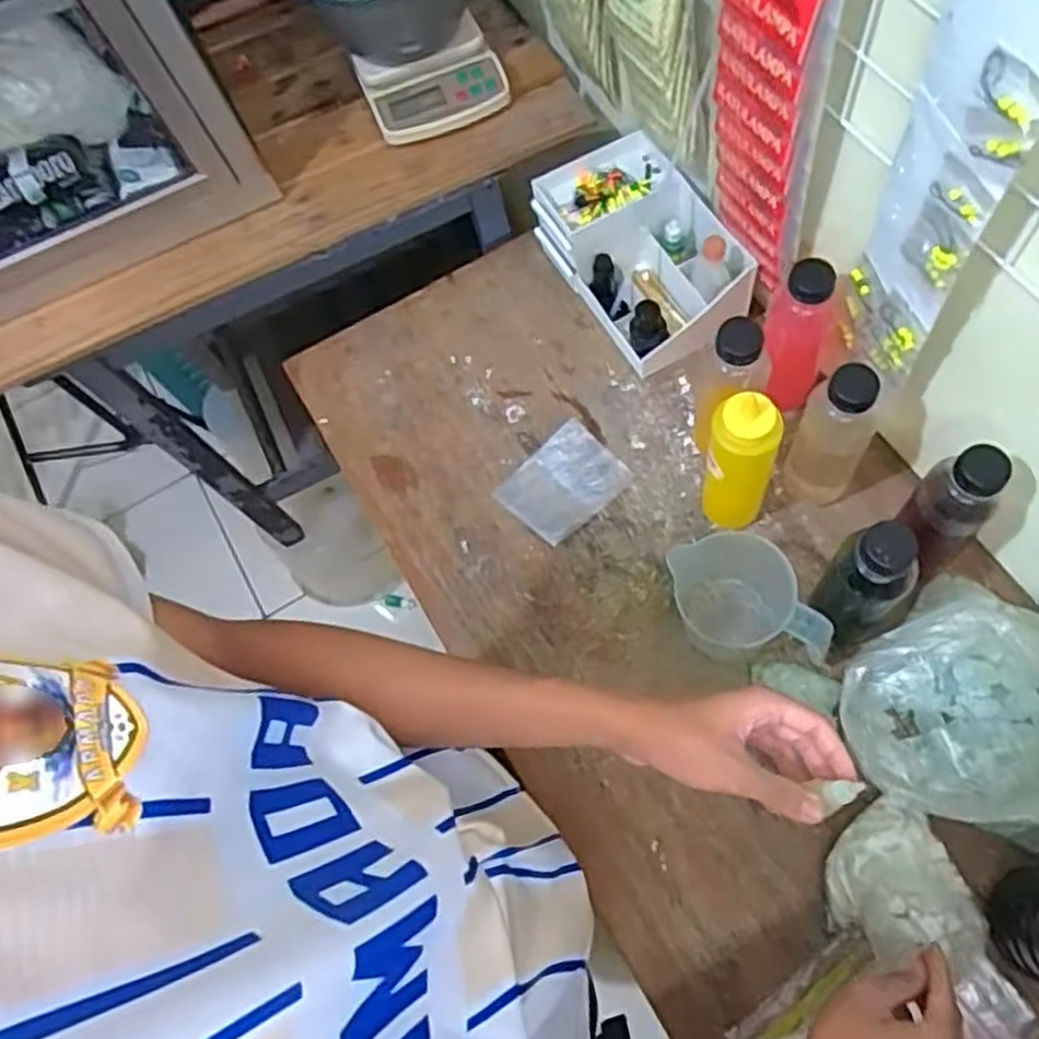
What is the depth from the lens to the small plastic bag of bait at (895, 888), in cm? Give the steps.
Opposite edges: (899, 799), (899, 965)
Actual span across the line of sight ≈ 13.1 cm
Apparent span = 965 - 799 = 166 px
Focal length ≈ 780 px
Depth = focal length × actual span / apparent span = 780 × 13.1 / 166 = 61.6 cm
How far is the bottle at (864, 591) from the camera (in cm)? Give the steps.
Opposite edges: (811, 607), (917, 539)
Actual span across the line of sight ≈ 10.6 cm
Apparent span = √((917 - 811)² + (607 - 539)²) = 126 px
Depth = focal length × actual span / apparent span = 780 × 10.6 / 126 = 65.6 cm
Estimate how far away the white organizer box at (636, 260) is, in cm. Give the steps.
Opposite edges: (563, 164), (704, 350)
Actual span across the line of sight ≈ 25.5 cm
Apparent span = √((704 - 563)² + (350 - 164)²) = 233 px
Depth = focal length × actual span / apparent span = 780 × 25.5 / 233 = 85.4 cm
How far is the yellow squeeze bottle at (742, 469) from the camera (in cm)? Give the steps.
Opposite edges: (753, 391), (728, 530)
Actual span across the line of sight ≈ 13.0 cm
Apparent span = √((753 - 728)² + (530 - 391)²) = 141 px
Depth = focal length × actual span / apparent span = 780 × 13.0 / 141 = 71.9 cm
